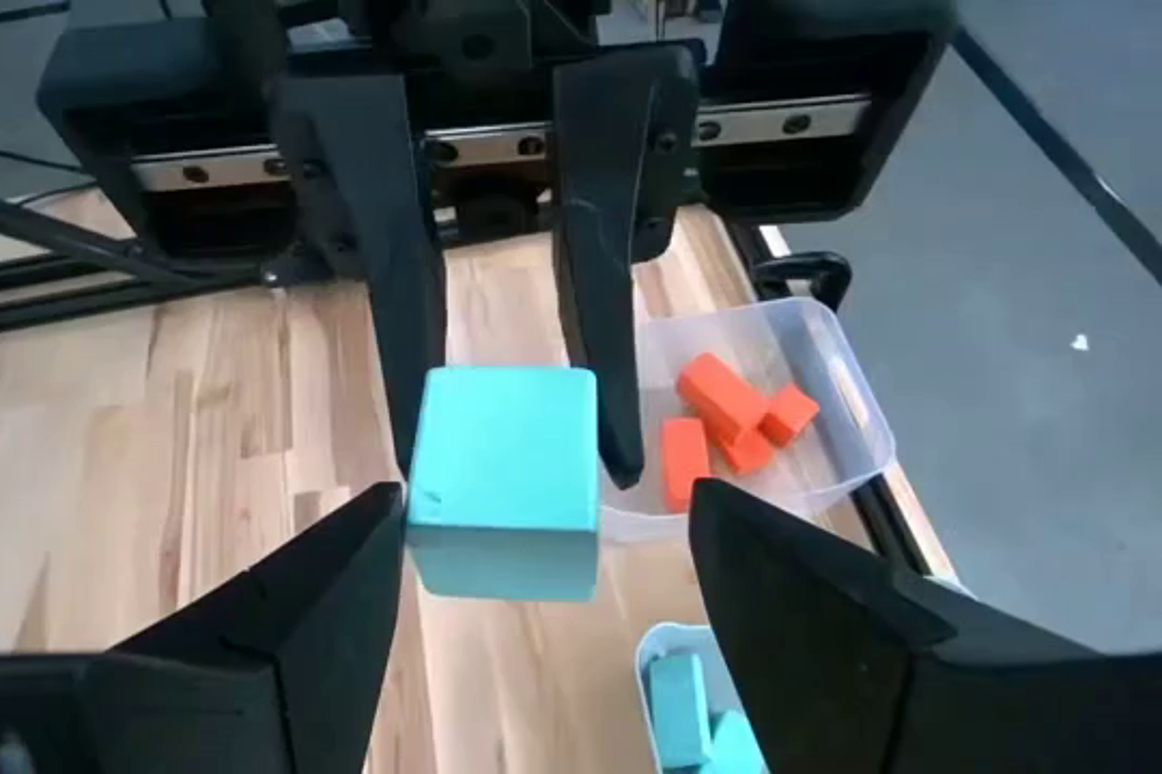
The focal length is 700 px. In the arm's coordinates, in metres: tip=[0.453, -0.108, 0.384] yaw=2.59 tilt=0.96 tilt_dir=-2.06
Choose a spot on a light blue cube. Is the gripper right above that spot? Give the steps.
Light blue cube: at (504, 506)
Going straight down, the gripper lands at: (555, 507)
Gap right in the picture ≈ -0.008 m
Gap up in the picture ≈ 0.000 m
Picture right, in the arm's axes = (cos(yaw), sin(yaw)) = (cos(2.59), sin(2.59)) = (-0.852, 0.524)
Picture up, in the arm's axes = (-sin(yaw), cos(yaw)) = (-0.524, -0.852)
Move = gap right × picture right + gap up × picture up = -0.008 × (-0.852, 0.524) + 0.000 × (-0.524, -0.852) = (0.007, -0.004) m
New position = tip + move = (0.453, -0.108) + (0.007, -0.004) = (0.460, -0.112) m
Distance to move = √(0.007² + (-0.004)²) = 0.008 m
Lined up (within 0.02 m)? 0.008 < 0.02, so yes
